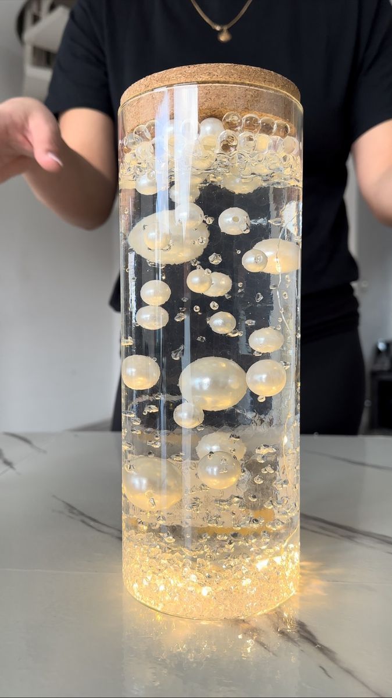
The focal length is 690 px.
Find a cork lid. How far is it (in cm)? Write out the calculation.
Pixel: (213, 78)
Endpoints: (124, 92), (293, 82)
Span in pixels = √((293 - 124)² + (92 - 82)²) = 169 px
Actual span ≈ 8.7 cm
Depth = focal length · actual span / span in pixels = 690 · 8.7 / 169 = 35.5 cm
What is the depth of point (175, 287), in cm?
36.5
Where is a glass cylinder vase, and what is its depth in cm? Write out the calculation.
Pixel: (210, 341)
Endpoints: (210, 64), (210, 617)
Span in pixels = 617 - 64 = 553 px
Actual span ≈ 29.2 cm
Depth = focal length · actual span / span in pixels = 690 · 29.2 / 553 = 36.4 cm
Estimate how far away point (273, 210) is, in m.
0.38
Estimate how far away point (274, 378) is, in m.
0.36
